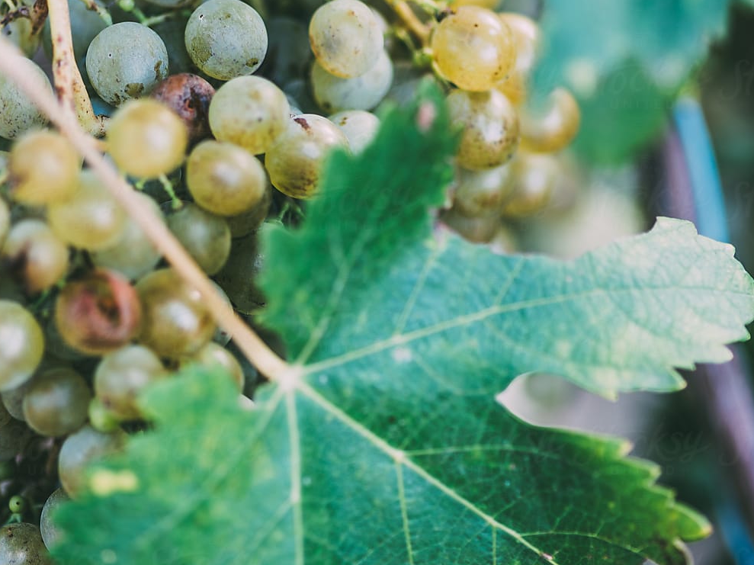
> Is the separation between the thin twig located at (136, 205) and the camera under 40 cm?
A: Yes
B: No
A
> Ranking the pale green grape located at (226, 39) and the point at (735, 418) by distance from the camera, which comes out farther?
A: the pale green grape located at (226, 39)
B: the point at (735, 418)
B
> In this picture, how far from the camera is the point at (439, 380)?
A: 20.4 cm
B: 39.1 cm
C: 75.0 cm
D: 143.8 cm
A
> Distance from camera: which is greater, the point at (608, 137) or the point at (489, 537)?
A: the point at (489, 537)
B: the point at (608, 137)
B
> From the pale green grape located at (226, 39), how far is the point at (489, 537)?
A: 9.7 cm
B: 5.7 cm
A
